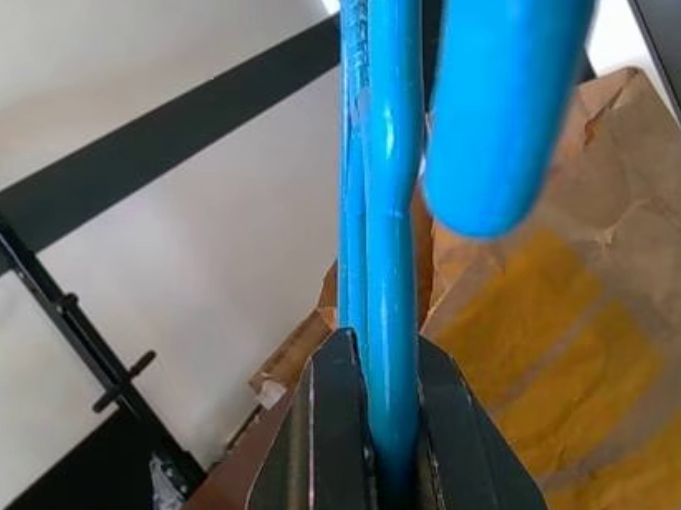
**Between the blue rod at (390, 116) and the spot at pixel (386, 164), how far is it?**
about 5 millimetres

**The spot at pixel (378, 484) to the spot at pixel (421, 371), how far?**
about 17 millimetres

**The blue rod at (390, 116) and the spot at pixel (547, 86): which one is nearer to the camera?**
the spot at pixel (547, 86)

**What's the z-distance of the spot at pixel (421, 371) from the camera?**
about 86 millimetres

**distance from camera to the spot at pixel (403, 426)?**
about 76 millimetres

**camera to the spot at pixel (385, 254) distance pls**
about 77 millimetres

